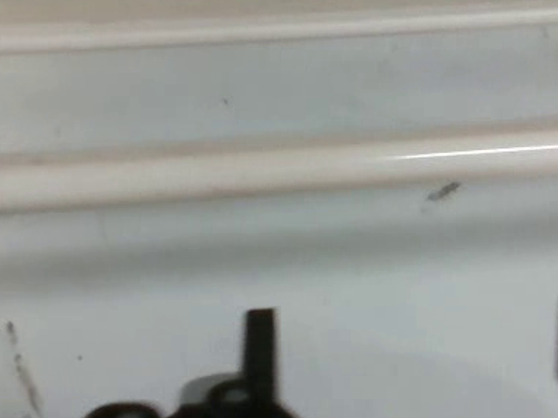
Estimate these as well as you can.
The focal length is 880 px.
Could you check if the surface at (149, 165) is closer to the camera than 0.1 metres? no
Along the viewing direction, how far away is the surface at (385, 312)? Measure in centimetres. 36.4 centimetres
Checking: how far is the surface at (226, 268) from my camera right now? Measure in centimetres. 37.1 centimetres
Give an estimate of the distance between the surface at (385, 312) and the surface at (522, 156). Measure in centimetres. 11.5 centimetres
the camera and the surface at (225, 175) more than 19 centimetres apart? yes
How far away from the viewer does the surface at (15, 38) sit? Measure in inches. 9.6 inches
